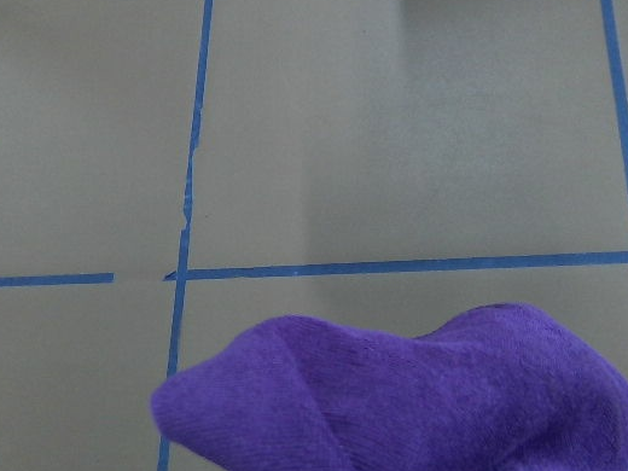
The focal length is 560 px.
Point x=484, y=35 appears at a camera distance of 20.6 inches.
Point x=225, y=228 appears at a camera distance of 21.1 inches.
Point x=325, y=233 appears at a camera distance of 20.1 inches.
